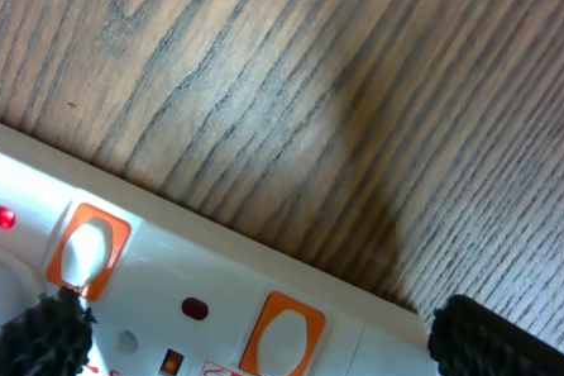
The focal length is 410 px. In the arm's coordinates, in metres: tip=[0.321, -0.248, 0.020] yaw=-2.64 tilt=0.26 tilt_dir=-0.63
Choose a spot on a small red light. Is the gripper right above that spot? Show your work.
Small red light: pixel (3, 215)
Spot straight below the gripper: (273, 299)
Gap right in the image ≈ -0.069 m
Gap up in the image ≈ 0.020 m
Image right, in the arm's axes = (cos(yaw), sin(yaw)) = (cos(-2.64), sin(-2.64)) = (-0.877, -0.481)
Image up, in the arm's axes = (-sin(yaw), cos(yaw)) = (0.481, -0.877)
Move = gap right × image right + gap up × image up = -0.069 × (-0.877, -0.481) + 0.020 × (0.481, -0.877) = (0.070, 0.016) m
Goal = tip + move = (0.321, -0.248) + (0.070, 0.016) = (0.391, -0.232) m
Distance to move = √(0.070² + 0.016²) = 0.072 m
Lined up (within 0.02 m)? 0.072 ≥ 0.02, so no
